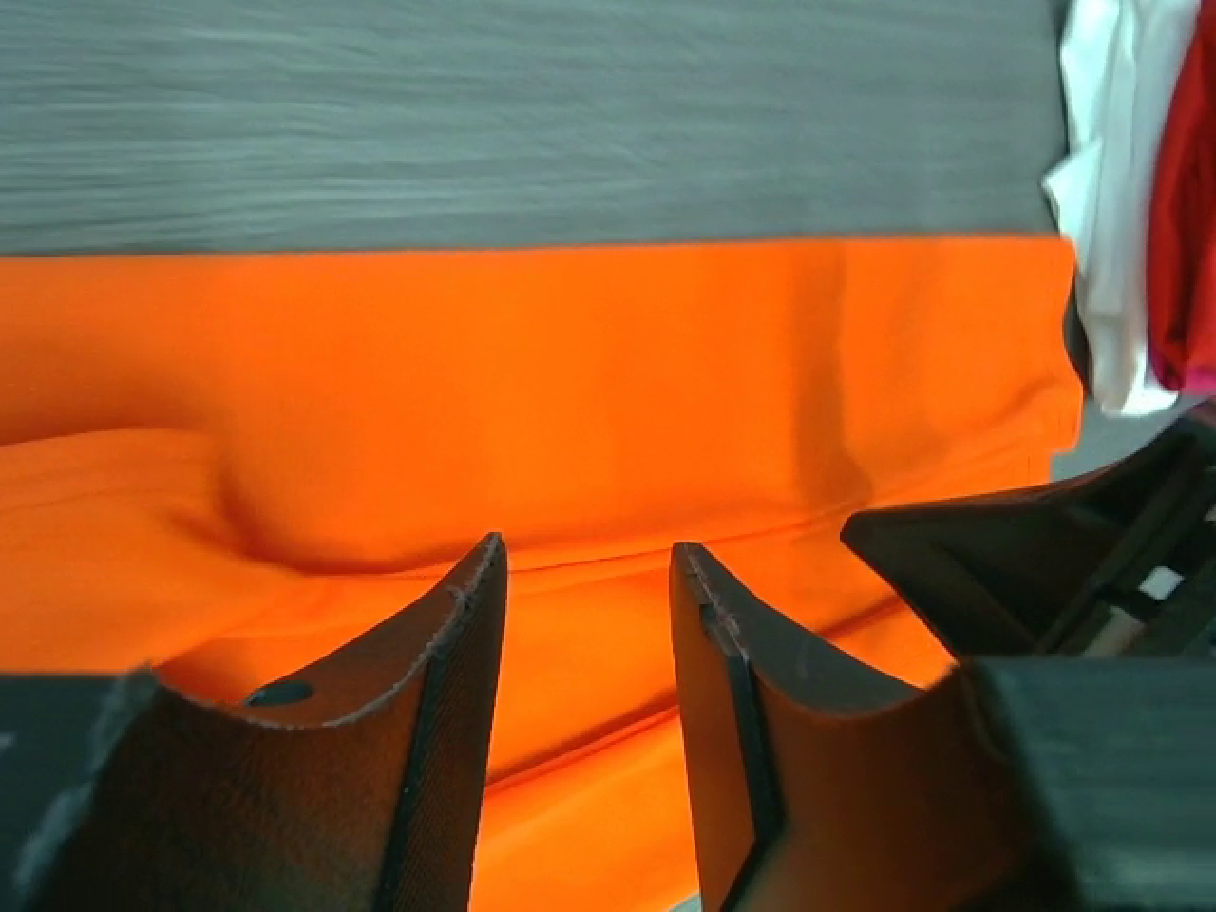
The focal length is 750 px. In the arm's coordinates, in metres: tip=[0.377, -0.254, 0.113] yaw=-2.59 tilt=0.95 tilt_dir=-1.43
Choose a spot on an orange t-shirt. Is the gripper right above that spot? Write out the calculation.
Orange t-shirt: pixel (255, 447)
Where the gripper would land: (453, 511)
Gap right in the image ≈ -0.055 m
Gap up in the image ≈ 0.020 m
Image right, in the arm's axes = (cos(yaw), sin(yaw)) = (cos(-2.59), sin(-2.59)) = (-0.852, -0.524)
Image up, in the arm's axes = (-sin(yaw), cos(yaw)) = (0.524, -0.852)
Move = gap right × image right + gap up × image up = -0.055 × (-0.852, -0.524) + 0.020 × (0.524, -0.852) = (0.057, 0.012) m
Target = tip + move = (0.377, -0.254) + (0.057, 0.012) = (0.434, -0.242) m
Length of the move = √(0.057² + 0.012²) = 0.058 m
Lined up (within 0.02 m)? 0.058 ≥ 0.02, so no
